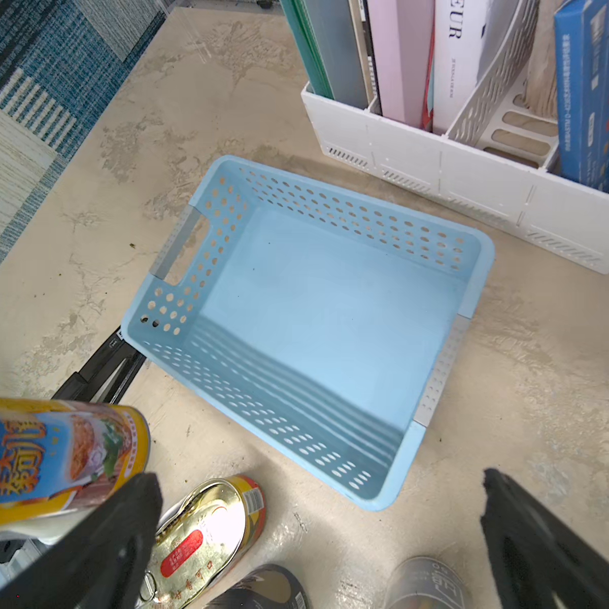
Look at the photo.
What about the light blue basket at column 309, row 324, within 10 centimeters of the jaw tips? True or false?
False
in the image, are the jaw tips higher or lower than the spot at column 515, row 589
Higher
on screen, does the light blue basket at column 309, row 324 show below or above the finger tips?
Above
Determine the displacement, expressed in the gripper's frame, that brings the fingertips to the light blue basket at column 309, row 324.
Left 1.3 centimeters, then down 10.3 centimeters, then forward 26.6 centimeters
